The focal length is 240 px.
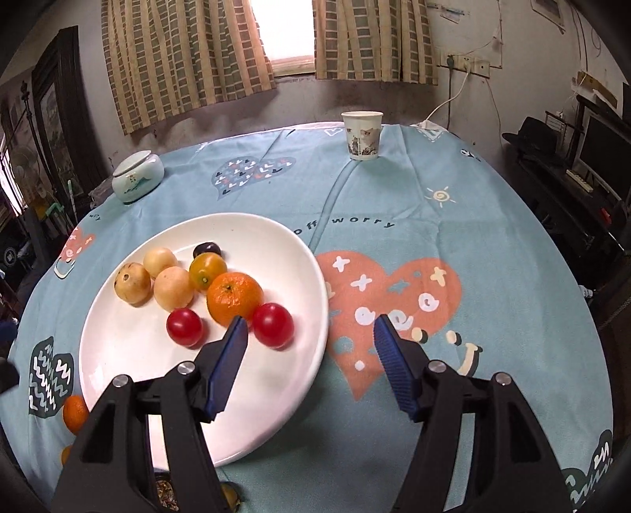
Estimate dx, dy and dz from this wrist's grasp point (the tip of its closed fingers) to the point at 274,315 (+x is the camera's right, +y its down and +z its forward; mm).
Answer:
(-27, 3, 31)

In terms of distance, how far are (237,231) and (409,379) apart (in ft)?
0.74

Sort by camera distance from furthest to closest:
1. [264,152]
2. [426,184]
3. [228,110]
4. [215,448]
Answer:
1. [228,110]
2. [264,152]
3. [426,184]
4. [215,448]

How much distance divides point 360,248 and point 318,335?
12.0 cm

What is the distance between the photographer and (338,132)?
496mm

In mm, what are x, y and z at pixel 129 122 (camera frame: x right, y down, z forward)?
(-988, -737, 877)

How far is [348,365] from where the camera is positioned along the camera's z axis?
16.3 cm

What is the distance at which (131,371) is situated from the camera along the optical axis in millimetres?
161

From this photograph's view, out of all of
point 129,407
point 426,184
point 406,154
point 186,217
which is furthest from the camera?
point 406,154

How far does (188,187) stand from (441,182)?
0.44m

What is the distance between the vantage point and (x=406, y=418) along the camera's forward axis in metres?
0.13

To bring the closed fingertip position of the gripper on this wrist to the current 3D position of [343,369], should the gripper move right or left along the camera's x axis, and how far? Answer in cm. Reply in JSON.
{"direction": "right", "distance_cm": 2.1}

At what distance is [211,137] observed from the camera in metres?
1.03

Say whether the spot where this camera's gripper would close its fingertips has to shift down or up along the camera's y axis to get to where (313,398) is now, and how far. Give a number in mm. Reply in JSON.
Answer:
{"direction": "down", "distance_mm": 61}

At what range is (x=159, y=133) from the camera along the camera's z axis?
39.40 inches

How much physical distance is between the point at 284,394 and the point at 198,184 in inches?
16.17

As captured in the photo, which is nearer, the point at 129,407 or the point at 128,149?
the point at 129,407

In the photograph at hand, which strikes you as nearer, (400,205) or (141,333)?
(141,333)

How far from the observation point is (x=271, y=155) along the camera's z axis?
448mm

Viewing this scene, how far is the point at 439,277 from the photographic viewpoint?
0.20 m

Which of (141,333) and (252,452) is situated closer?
(252,452)

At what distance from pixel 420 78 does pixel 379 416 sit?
3.254 ft

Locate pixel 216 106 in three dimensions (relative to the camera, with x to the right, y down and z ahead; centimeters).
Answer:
(-45.1, -71.7, 91.8)

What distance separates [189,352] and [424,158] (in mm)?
439

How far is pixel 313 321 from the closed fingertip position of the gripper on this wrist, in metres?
0.04

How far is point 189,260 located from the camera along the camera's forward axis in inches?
9.78

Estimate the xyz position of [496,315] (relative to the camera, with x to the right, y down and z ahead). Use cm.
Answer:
(15.9, 4.9, 16.0)
